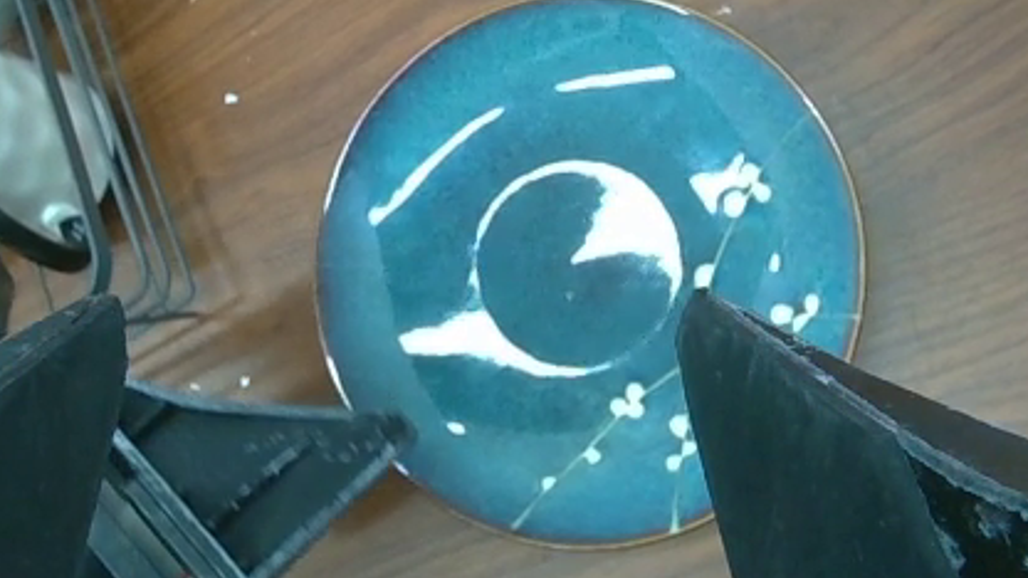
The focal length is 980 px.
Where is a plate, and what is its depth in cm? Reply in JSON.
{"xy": [581, 159], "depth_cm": 39.9}
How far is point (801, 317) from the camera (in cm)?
34.8
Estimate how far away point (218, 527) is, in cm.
29.9
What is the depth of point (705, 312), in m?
0.137
